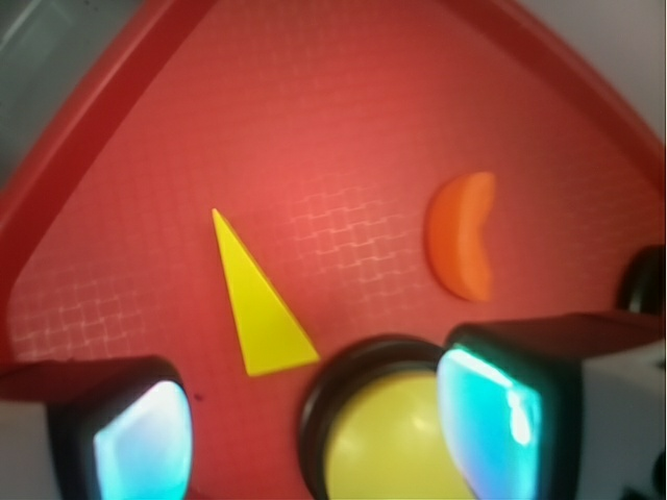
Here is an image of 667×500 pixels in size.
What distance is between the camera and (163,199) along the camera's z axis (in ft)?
0.485

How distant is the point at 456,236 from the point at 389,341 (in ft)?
0.173

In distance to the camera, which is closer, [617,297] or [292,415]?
[292,415]

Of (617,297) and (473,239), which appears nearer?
(473,239)

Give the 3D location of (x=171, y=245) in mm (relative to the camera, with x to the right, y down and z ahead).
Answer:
(-63, -4, 147)

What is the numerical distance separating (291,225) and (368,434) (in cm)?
8.9

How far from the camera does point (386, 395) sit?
0.121 metres

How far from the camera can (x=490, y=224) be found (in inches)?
6.58

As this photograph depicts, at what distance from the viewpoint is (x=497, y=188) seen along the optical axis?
0.169 meters

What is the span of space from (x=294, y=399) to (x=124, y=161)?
5.03 inches

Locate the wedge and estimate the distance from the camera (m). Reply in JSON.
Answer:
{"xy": [258, 301], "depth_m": 0.121}

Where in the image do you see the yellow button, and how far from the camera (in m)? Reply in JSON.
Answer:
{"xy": [391, 449], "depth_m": 0.120}

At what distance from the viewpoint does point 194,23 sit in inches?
6.00

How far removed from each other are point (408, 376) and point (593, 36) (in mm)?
206

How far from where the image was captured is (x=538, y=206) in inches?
6.75

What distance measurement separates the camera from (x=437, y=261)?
0.506 feet

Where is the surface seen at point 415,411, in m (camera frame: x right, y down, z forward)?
(0.035, 0.056, 0.121)

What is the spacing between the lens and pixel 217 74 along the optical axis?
0.504 feet
